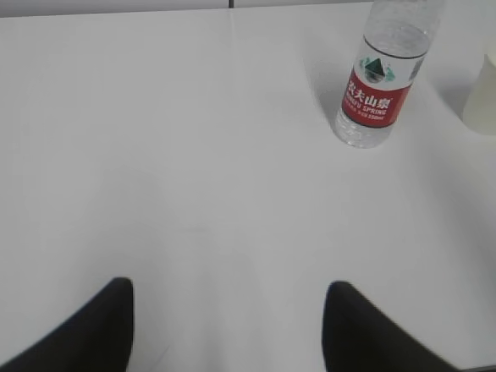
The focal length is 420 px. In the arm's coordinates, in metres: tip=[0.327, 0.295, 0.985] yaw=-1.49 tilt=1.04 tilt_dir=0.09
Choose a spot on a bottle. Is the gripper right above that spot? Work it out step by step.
Bottle: at (379, 80)
Going straight down, the gripper lands: below the picture
Gap right in the picture ≈ 0.140 m
Gap up in the picture ≈ 0.278 m
Picture right, in the arm's axes = (cos(yaw), sin(yaw)) = (cos(-1.49), sin(-1.49)) = (0.081, -0.997)
Picture up, in the arm's axes = (-sin(yaw), cos(yaw)) = (0.997, 0.081)
Move = gap right * picture right + gap up * picture up = 0.140 * (0.081, -0.997) + 0.278 * (0.997, 0.081) = (0.289, -0.117) m
New position = tip + move = (0.327, 0.295) + (0.289, -0.117) = (0.616, 0.178) m
Length of the move = sqrt(0.289^2 + (-0.117)^2) = 0.312 m
Lined up (within 0.02 m)? 0.312 >= 0.02, so no
